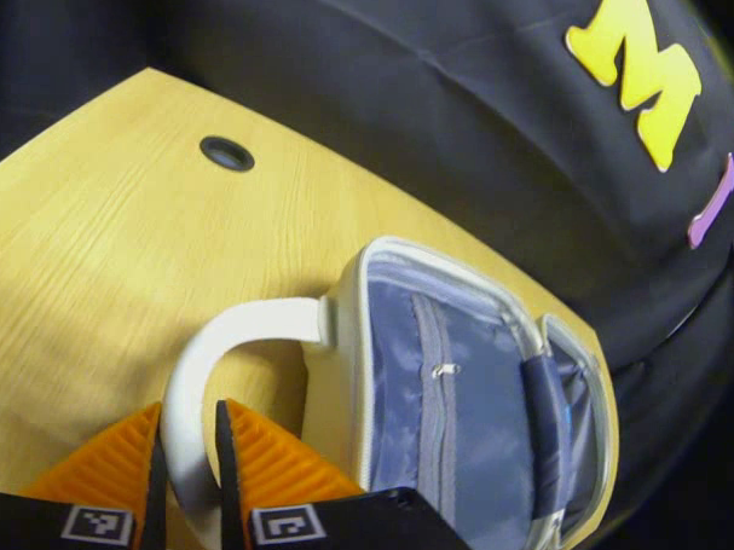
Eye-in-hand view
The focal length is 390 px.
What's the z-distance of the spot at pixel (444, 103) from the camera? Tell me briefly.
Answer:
About 43.4 cm from the camera.
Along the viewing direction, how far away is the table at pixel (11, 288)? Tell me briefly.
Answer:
11.9 cm from the camera.
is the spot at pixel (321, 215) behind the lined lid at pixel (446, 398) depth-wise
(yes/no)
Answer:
yes
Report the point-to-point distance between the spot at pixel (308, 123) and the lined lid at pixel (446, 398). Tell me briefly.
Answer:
Roughly 37.7 cm.
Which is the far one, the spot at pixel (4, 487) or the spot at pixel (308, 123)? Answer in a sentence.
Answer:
My answer is the spot at pixel (308, 123).
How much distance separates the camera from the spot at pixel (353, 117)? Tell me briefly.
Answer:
Somewhere near 43.7 cm.
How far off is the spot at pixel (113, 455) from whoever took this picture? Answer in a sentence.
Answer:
That's 8.5 cm.
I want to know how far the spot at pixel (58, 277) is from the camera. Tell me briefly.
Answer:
14.1 cm or so.
